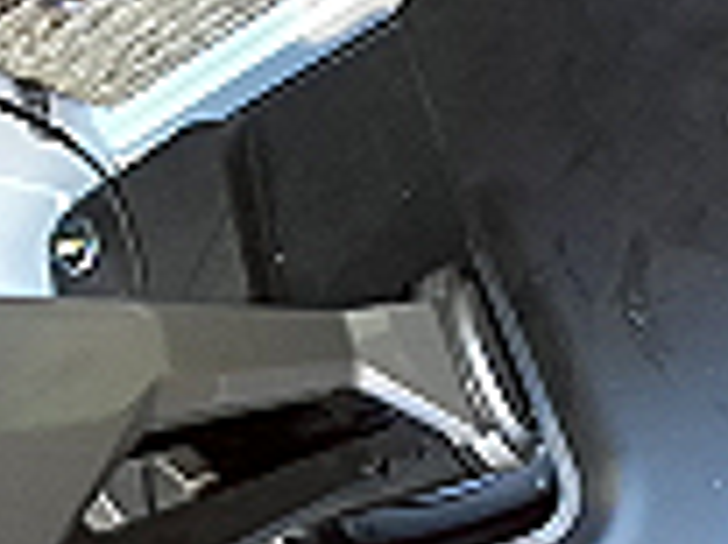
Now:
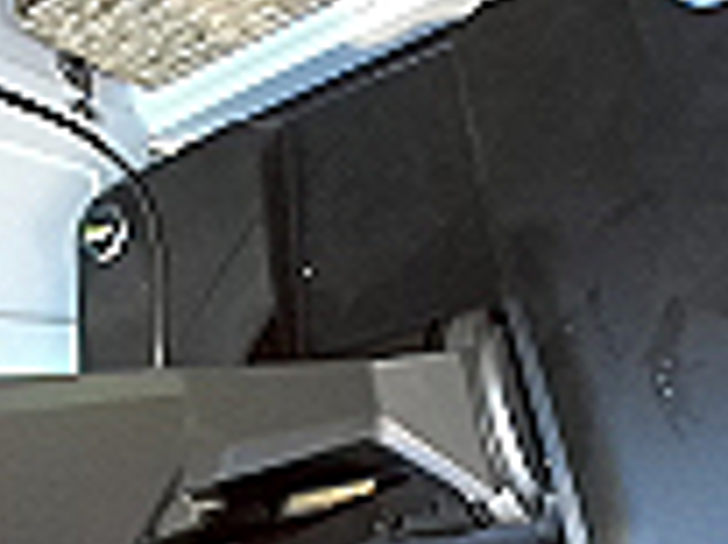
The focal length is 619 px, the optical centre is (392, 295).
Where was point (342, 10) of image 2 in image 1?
[289, 9]
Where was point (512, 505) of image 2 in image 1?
[498, 448]
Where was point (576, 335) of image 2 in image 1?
[547, 286]
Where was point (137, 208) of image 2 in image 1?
[110, 213]
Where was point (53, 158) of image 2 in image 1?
[17, 182]
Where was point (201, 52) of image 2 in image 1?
[153, 66]
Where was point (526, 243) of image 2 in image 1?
[489, 201]
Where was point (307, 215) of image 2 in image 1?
[275, 205]
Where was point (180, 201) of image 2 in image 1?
[148, 207]
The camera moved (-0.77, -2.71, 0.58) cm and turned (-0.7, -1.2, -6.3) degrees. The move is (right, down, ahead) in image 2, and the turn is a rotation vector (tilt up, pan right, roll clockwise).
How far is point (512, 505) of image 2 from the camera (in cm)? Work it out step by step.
Same point in image 1: (498, 448)
Lens distortion: small
Without the rotation = (498, 448) rotated by (0.7, 1.2, 6.3) degrees = (494, 452)
Disparity in y = 452 - 505 = -53 px
Pixels from centre = 452 - 295 = 157 px
Depth = (focal length * move down - pixels from centre * move ahead) / disparity = (619 * (-2.71) - 157 * 0.58) / (-53) = (-1677.49 - 91.06) / (-53) = -1768.55 / (-53) = 33.4 cm
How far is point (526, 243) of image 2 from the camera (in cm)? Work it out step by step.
Same point in image 1: (489, 201)
Lens distortion: small
Without the rotation = (489, 201) rotated by (0.7, 1.2, 6.3) degrees = (513, 205)
Disparity in y = 205 - 243 = -38 px
Pixels from centre = 205 - 295 = -90 px
Depth = (focal length * move down - pixels from centre * move ahead) / disparity = (619 * (-2.71) - (-90) * 0.58) / (-38) = (-1677.49 - (-52.2)) / (-38) = -1625.29 / (-38) = 42.8 cm
